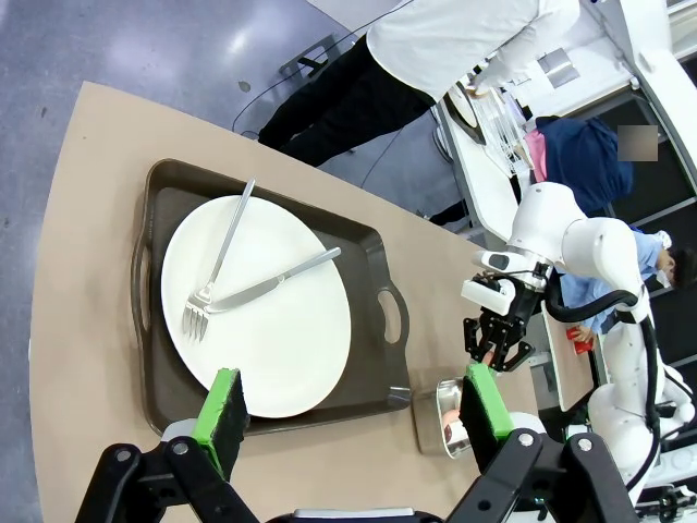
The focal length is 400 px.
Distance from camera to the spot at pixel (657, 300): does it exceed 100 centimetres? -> Yes.
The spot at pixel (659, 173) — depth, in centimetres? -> 312.3 centimetres.
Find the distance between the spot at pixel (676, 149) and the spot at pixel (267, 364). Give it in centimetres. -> 449.5 centimetres.
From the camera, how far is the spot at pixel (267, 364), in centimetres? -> 41.6 centimetres.
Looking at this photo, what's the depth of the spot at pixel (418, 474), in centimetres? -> 55.2 centimetres.
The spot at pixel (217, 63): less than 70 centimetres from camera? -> No.
